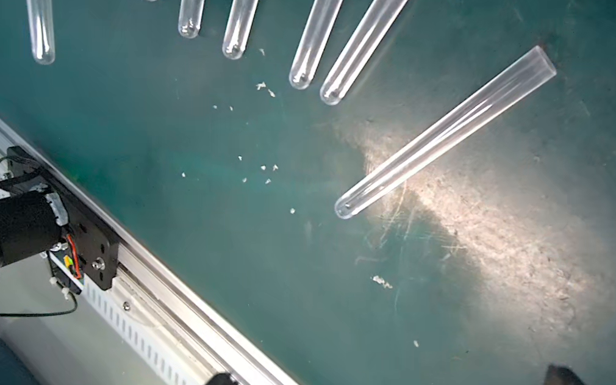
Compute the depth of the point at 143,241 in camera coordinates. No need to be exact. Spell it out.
forty-three centimetres
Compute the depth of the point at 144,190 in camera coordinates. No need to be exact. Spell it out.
forty-one centimetres
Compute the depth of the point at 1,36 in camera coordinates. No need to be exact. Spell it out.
fifty centimetres
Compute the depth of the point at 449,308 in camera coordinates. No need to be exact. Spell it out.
twenty-four centimetres
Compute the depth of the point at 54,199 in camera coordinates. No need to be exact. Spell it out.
forty-eight centimetres
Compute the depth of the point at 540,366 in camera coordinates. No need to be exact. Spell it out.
twenty-one centimetres
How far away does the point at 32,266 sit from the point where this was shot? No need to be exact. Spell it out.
sixty-one centimetres
